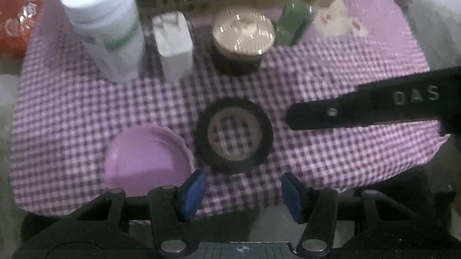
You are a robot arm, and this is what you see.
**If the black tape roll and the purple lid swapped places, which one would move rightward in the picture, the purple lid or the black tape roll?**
the purple lid

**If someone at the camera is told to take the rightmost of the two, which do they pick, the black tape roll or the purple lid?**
the black tape roll

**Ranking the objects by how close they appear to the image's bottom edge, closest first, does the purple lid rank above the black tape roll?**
yes

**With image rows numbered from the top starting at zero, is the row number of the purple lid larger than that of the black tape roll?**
yes

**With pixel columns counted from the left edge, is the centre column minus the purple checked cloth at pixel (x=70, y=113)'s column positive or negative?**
positive

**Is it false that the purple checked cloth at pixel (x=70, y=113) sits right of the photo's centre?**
yes

